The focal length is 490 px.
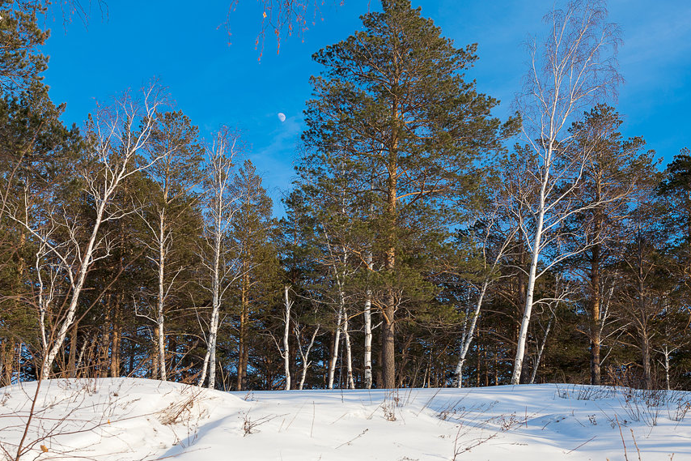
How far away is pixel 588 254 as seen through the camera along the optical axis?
61.2 ft

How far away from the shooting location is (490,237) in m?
19.9

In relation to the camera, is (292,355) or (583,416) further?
(292,355)

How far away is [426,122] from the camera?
1339 cm

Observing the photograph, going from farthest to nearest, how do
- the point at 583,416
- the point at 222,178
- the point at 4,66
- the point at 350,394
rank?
the point at 222,178 → the point at 4,66 → the point at 350,394 → the point at 583,416

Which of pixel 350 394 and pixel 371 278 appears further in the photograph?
pixel 371 278

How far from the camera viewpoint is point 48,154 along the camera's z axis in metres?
12.3

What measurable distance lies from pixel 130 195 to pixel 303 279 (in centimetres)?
926

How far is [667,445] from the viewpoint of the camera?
13.4ft

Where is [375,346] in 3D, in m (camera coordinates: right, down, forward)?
(1.33, 5.23, 22.06)

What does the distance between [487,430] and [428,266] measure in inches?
326

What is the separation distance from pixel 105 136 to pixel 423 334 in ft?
54.3

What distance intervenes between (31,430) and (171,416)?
1114 millimetres

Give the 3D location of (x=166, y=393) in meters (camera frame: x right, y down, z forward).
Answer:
(-1.84, 1.67, 4.84)

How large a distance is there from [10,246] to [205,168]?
30.4 feet

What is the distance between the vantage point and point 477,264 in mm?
13081

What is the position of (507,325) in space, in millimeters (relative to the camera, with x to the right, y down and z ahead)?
(6943, 4105, 21563)

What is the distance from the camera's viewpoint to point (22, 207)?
11.3m

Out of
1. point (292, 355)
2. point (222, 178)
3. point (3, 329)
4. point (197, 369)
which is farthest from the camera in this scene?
point (292, 355)

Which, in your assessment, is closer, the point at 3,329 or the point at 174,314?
the point at 3,329

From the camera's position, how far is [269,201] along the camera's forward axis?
71.0 feet

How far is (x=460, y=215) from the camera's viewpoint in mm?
13121

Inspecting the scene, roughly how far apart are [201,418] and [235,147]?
41.6ft
